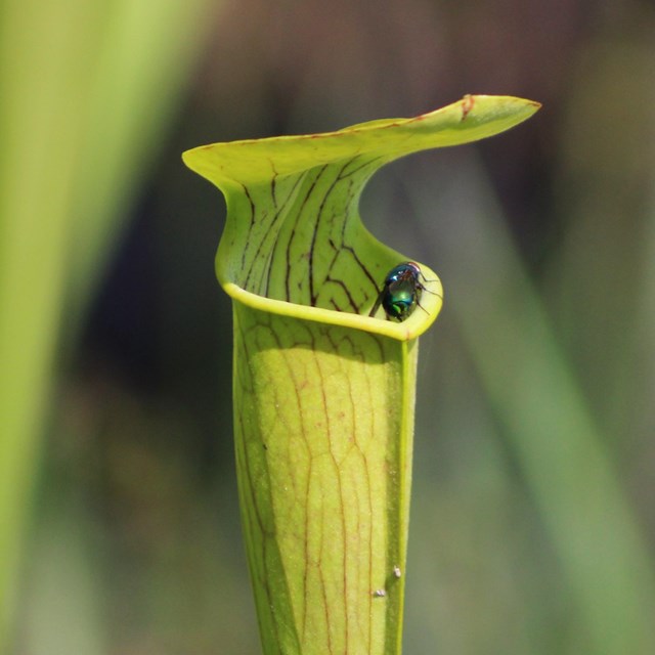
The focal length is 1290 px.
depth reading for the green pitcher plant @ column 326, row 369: 17 cm
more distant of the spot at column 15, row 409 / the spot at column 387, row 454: The spot at column 387, row 454
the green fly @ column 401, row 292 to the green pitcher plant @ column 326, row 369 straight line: 2 cm
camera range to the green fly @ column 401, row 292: 19 cm
